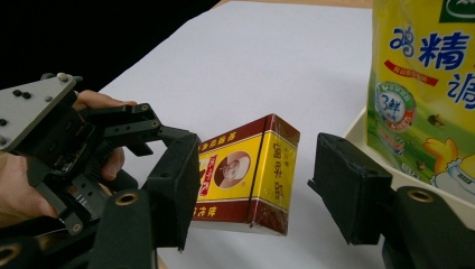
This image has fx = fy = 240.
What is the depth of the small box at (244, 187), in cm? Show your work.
Actual span: about 5.9 cm
Opposite edges: (240, 231), (251, 122)
Span in pixels = sqrt((251 - 240)^2 + (231 - 122)^2) = 110 px
Distance from the camera = focal length * actual span / span in pixels = 240 * 5.9 / 110 = 12.9 cm
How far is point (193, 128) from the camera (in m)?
0.386
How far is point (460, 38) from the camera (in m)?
0.127
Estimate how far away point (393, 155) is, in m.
0.217
